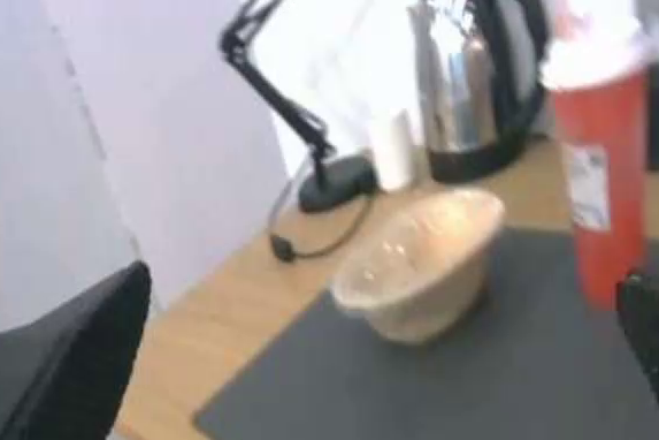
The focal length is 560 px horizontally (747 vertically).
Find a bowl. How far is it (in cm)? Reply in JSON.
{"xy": [416, 304], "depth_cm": 54.4}
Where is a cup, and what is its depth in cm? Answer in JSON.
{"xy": [597, 66], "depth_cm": 44.9}
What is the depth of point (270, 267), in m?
0.877
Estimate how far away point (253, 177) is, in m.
1.403
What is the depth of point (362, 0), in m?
1.074
